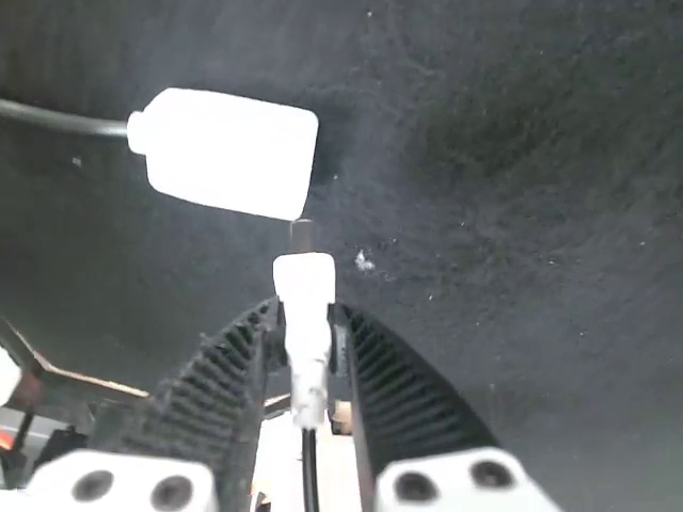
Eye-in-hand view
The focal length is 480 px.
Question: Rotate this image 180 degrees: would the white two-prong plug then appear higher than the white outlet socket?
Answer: yes

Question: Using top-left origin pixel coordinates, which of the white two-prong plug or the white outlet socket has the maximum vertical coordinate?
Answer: the white two-prong plug

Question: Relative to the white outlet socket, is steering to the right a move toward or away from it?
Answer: away from

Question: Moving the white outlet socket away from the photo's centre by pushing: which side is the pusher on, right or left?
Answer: right

